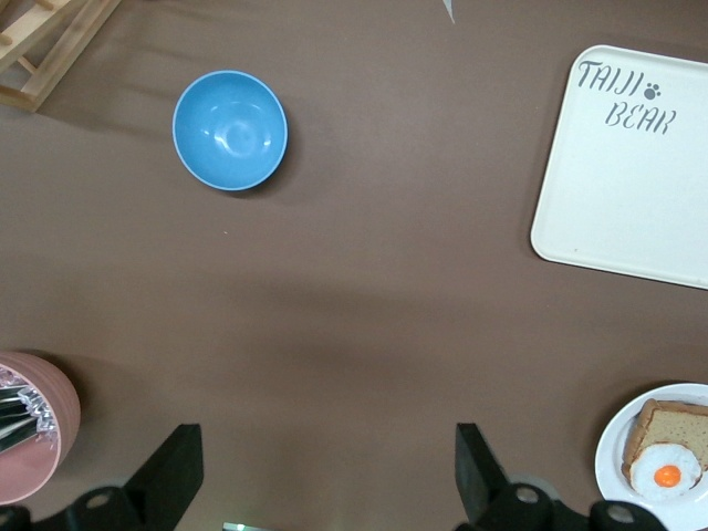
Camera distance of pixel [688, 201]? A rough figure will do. 54 centimetres
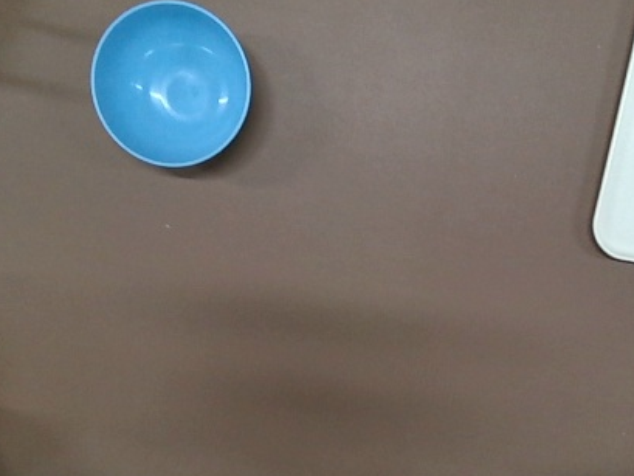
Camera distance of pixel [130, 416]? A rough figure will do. 61 centimetres
